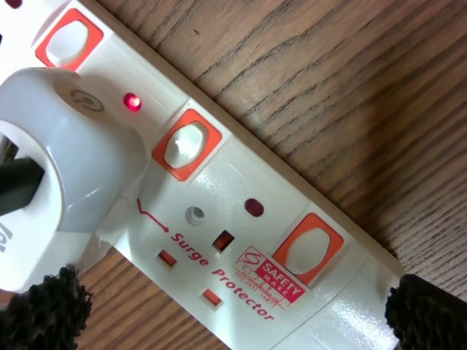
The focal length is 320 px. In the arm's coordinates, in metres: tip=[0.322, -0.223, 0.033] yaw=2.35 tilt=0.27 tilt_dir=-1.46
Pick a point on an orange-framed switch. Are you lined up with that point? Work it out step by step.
Orange-framed switch: pixel (312, 243)
Where the gripper would land: (253, 263)
Offset right in the picture ≈ 0.019 m
Offset up in the picture ≈ 0.008 m
Picture right, in the arm's axes = (cos(yaw), sin(yaw)) = (cos(2.35), sin(2.35)) = (-0.703, 0.711)
Picture up, in the arm's axes = (-sin(yaw), cos(yaw)) = (-0.711, -0.703)
Move = offset right × picture right + offset up × picture up = 0.019 × (-0.703, 0.711) + 0.008 × (-0.711, -0.703) = (-0.019, 0.008) m
Target = tip + move = (0.322, -0.223) + (-0.019, 0.008) = (0.303, -0.215) m
Length of the move = √((-0.019)² + 0.008²) = 0.021 m
Lined up (within 0.02 m)? 0.021 ≥ 0.02, so no
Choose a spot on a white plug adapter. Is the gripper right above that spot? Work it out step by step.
White plug adapter: pixel (47, 122)
Where the gripper would land: (253, 263)
Offset right in the picture ≈ -0.048 m
Offset up in the picture ≈ 0.050 m
Picture right, in the arm's axes = (cos(yaw), sin(yaw)) = (cos(2.35), sin(2.35)) = (-0.703, 0.711)
Picture up, in the arm's axes = (-sin(yaw), cos(yaw)) = (-0.711, -0.703)
Move = offset right × picture right + offset up × picture up = -0.048 × (-0.703, 0.711) + 0.050 × (-0.711, -0.703) = (-0.002, -0.069) m
Target = tip + move = (0.322, -0.223) + (-0.002, -0.069) = (0.320, -0.292) m
Length of the move = √((-0.002)² + (-0.069)²) = 0.069 m
Lined up (within 0.02 m)? 0.069 ≥ 0.02, so no
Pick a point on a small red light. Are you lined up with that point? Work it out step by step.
Small red light: pixel (133, 102)
Where the gripper would land: (253, 263)
Offset right in the picture ≈ -0.043 m
Offset up in the picture ≈ 0.054 m
Picture right, in the arm's axes = (cos(yaw), sin(yaw)) = (cos(2.35), sin(2.35)) = (-0.703, 0.711)
Picture up, in the arm's axes = (-sin(yaw), cos(yaw)) = (-0.711, -0.703)
Move = offset right × picture right + offset up × picture up = -0.043 × (-0.703, 0.711) + 0.054 × (-0.711, -0.703) = (-0.008, -0.069) m
Target = tip + move = (0.322, -0.223) + (-0.008, -0.069) = (0.314, -0.292) m
Length of the move = √((-0.008)² + (-0.069)²) = 0.069 m
Lined up (within 0.02 m)? 0.069 ≥ 0.02, so no
